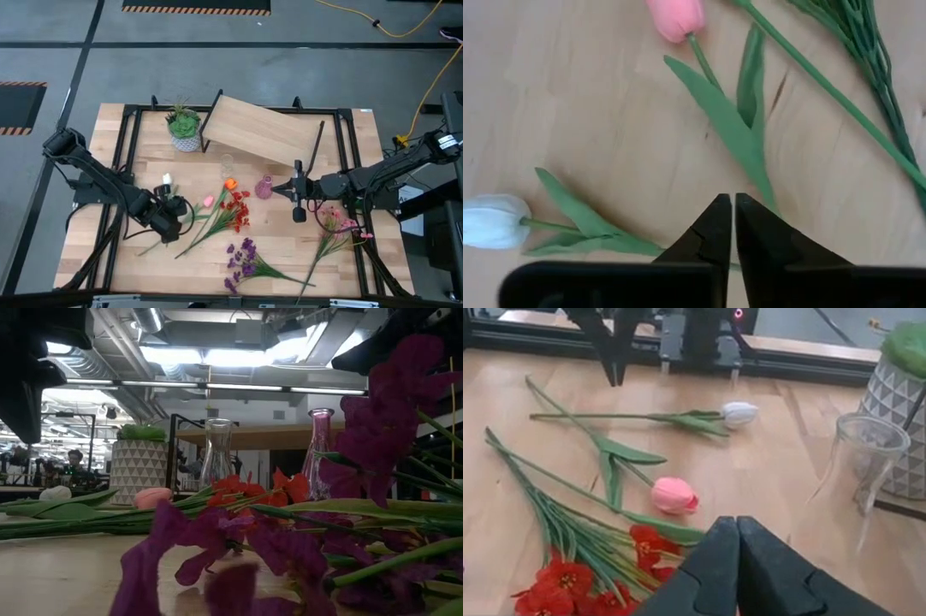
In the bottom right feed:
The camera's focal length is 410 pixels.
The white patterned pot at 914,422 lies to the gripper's right.
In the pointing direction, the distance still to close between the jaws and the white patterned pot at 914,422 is 29.3 centimeters.
